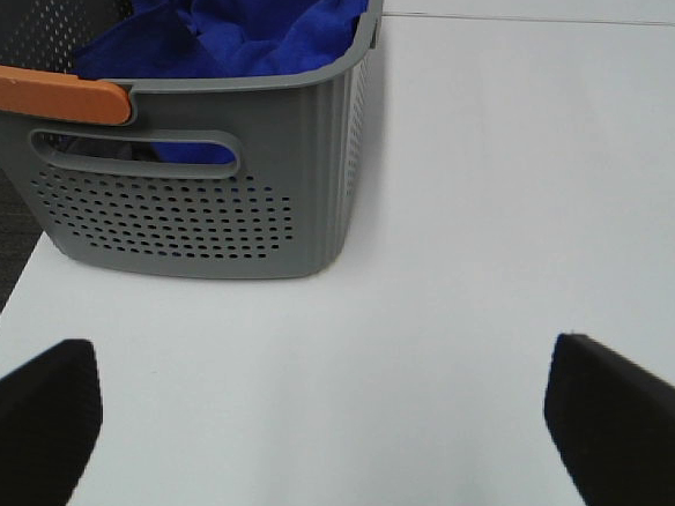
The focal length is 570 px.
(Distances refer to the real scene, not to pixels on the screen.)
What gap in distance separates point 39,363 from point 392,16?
664mm

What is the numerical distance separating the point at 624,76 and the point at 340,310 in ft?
1.371

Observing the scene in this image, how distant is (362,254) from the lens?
0.459 m

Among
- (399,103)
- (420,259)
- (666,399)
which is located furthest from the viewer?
(399,103)

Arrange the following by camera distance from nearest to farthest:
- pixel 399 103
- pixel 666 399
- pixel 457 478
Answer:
pixel 666 399 < pixel 457 478 < pixel 399 103

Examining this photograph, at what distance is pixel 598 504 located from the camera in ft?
0.353

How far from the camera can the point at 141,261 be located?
42.5 centimetres

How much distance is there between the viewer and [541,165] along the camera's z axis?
0.524 metres

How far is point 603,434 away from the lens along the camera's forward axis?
0.342 feet

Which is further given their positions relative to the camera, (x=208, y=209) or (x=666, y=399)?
(x=208, y=209)

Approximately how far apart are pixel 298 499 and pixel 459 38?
1.713 feet

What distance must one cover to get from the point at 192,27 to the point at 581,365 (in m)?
0.543

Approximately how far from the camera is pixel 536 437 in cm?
37.3

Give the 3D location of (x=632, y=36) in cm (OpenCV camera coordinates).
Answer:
(33.7, -24.8, 65.6)

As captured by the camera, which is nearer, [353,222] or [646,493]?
[646,493]

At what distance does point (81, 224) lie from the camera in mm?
395

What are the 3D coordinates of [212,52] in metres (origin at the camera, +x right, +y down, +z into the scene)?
(-0.115, -0.183, 0.513)

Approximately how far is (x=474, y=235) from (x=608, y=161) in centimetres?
16.1

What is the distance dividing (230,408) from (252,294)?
0.294ft

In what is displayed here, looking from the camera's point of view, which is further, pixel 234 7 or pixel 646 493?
pixel 234 7

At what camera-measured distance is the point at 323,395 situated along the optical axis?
1.271 ft

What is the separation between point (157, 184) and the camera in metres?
0.347

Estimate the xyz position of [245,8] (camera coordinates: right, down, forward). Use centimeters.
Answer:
(-9.0, -23.8, 54.7)
